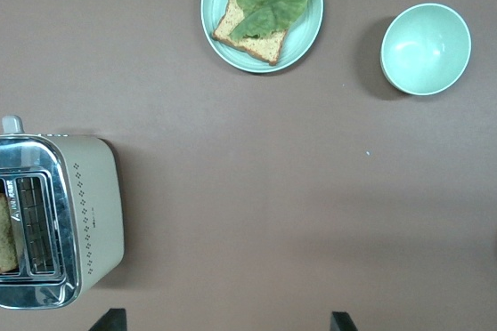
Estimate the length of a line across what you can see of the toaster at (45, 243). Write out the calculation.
True size ≈ 25.0 cm
Opposite edges: (36, 134), (51, 308)
Size in the image = sqrt((51 - 36)^2 + (308 - 134)^2) = 175 px
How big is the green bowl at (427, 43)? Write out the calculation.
True size ≈ 13.5 cm
Opposite edges: (425, 4), (425, 94)
Size in the image = 94 - 4 = 90 px
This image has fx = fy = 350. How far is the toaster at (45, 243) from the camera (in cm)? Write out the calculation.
Distance from the camera = focal length * true size / size in the image = 350 * 25.0 / 175 = 50.0 cm
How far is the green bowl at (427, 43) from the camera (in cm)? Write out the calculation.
Distance from the camera = focal length * true size / size in the image = 350 * 13.5 / 90 = 52.5 cm
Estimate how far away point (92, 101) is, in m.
0.614
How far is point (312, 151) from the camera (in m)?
0.610
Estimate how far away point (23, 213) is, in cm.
47.4
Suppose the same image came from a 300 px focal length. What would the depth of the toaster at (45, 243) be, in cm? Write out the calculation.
Distance from the camera = focal length * true size / size in the image = 300 * 25.0 / 175 = 42.9 cm
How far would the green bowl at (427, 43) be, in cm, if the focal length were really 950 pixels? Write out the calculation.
Distance from the camera = focal length * true size / size in the image = 950 * 13.5 / 90 = 142.5 cm
